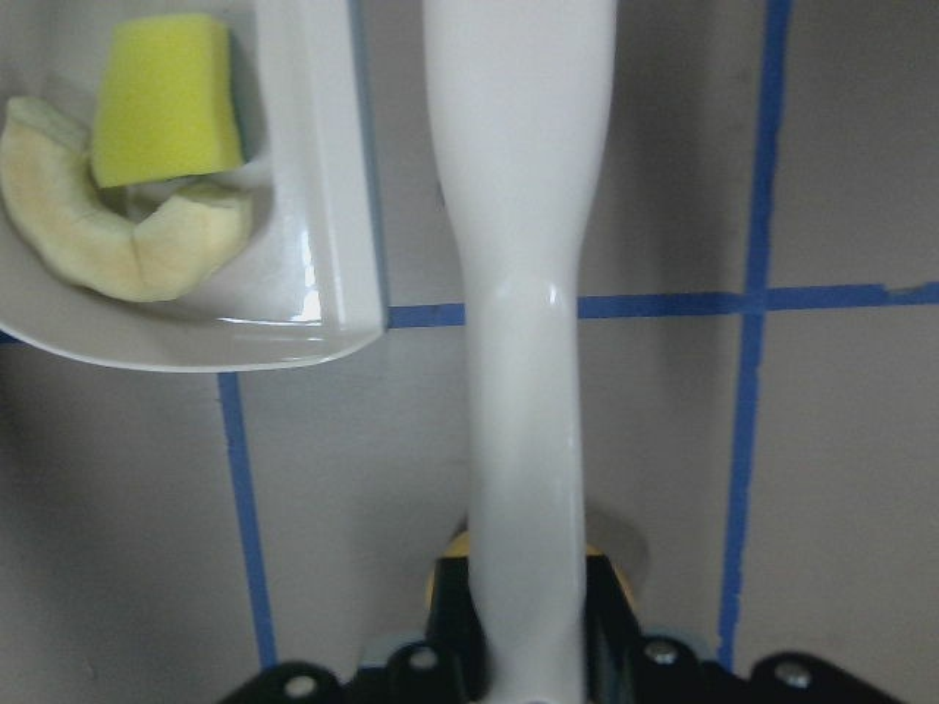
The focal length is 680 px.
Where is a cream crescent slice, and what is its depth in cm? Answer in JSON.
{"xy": [125, 235], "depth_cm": 27.1}
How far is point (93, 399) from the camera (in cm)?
32.7
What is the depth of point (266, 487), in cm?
33.6
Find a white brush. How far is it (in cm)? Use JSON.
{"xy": [523, 292], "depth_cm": 13.8}
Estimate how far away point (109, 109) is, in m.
0.262
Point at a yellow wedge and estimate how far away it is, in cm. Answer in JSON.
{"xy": [165, 104], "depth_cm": 25.9}
